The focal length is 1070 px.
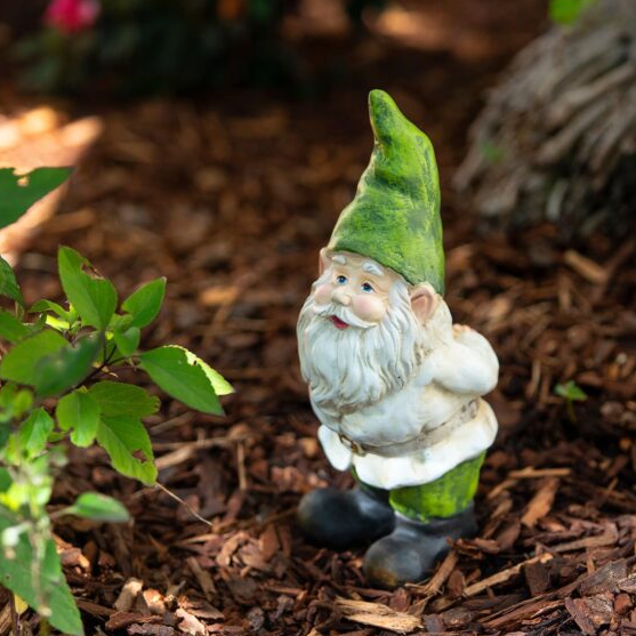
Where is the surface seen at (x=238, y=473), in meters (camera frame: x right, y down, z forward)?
(-0.20, 0.40, 2.73)

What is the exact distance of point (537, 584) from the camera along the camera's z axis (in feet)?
7.19

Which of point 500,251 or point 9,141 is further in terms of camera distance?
point 9,141

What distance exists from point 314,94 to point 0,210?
3.50 metres

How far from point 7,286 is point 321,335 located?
600 mm

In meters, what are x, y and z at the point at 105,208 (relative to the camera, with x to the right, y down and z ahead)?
(-0.82, -0.42, 4.11)

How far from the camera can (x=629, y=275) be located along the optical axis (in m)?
3.26

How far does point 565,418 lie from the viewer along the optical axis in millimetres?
2768

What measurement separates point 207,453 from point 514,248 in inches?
51.1

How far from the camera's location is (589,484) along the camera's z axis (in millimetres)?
2559

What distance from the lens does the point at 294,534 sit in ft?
8.25

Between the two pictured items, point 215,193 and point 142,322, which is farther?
point 215,193

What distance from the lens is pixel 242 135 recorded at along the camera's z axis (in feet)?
15.2

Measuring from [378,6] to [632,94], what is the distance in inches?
71.1

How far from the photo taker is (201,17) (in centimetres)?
467

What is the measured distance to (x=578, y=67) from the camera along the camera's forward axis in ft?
11.8

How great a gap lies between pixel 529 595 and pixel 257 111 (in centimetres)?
314

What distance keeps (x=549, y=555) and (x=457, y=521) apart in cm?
21

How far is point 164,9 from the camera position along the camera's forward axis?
469cm

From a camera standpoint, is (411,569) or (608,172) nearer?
(411,569)

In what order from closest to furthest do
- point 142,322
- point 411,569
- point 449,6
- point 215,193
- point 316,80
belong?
point 142,322
point 411,569
point 215,193
point 316,80
point 449,6

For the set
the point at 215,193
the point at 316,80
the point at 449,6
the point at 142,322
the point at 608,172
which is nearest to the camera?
the point at 142,322

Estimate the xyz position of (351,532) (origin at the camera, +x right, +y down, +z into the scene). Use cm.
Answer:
(7, 48, 240)
